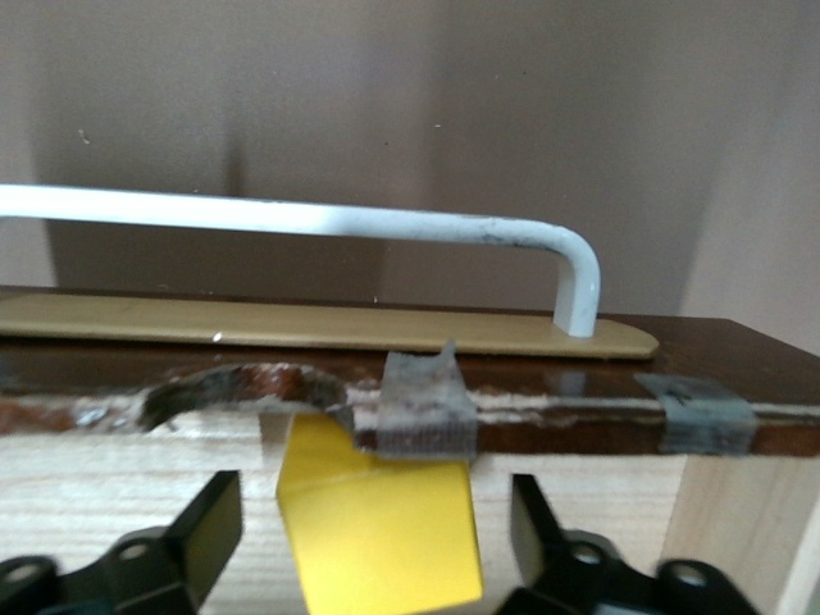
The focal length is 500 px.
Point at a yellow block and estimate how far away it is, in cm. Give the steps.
Pixel: (379, 531)
Edges: (285, 521), (471, 502)
Size in pixels = √((471 − 285)² + (521 − 502)²) = 187 px
Physical size ≈ 5.3 cm
Distance = focal length × physical size / size in pixels = 500 × 5.3 / 187 = 14.2 cm
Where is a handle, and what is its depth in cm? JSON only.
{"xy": [21, 201], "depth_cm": 10.9}
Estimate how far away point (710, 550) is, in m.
0.180
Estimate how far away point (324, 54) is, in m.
0.239
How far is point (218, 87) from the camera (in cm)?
23.9
